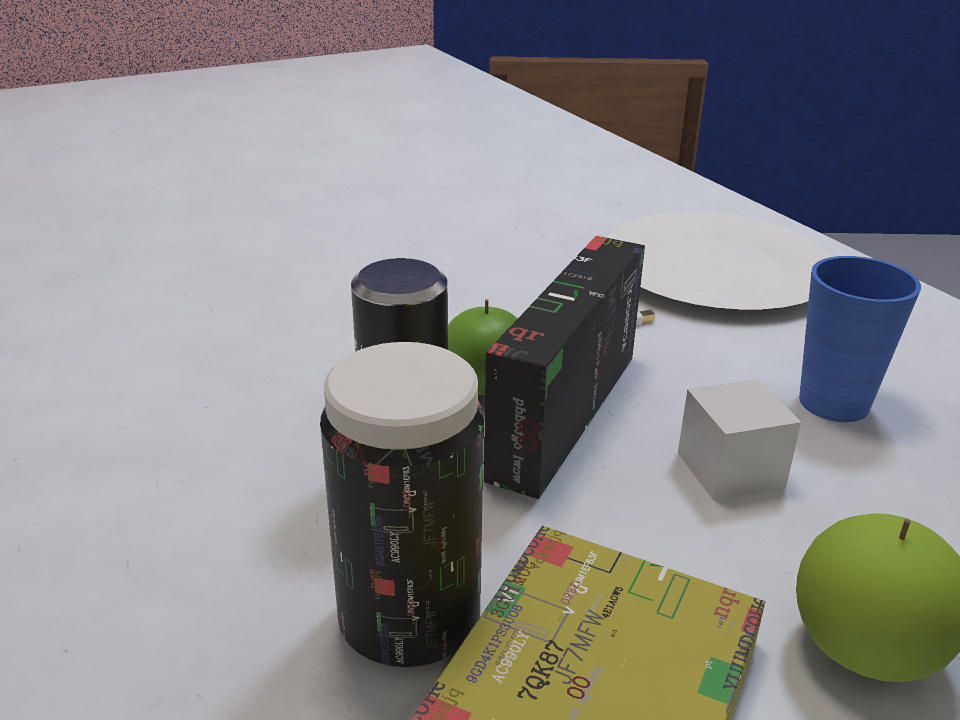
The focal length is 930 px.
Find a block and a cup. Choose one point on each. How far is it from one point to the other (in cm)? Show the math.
Block: pixel (737, 438), depth: about 53.9 cm
Cup: pixel (852, 333), depth: about 59.1 cm
Offset across the image: about 10.7 cm
Depth offset = 59.1 - 53.9 = 5.2 cm
Straight-line distance = sqrt(offset across the image^2 + depth offset^2) = sqrt(10.7^2 + 5.2^2) = 11.9 cm
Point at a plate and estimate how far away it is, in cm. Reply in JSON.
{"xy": [723, 259], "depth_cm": 84.4}
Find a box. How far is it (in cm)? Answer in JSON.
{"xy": [559, 365], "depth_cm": 53.1}
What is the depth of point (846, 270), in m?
0.632
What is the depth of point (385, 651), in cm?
43.9
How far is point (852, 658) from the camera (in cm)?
42.4
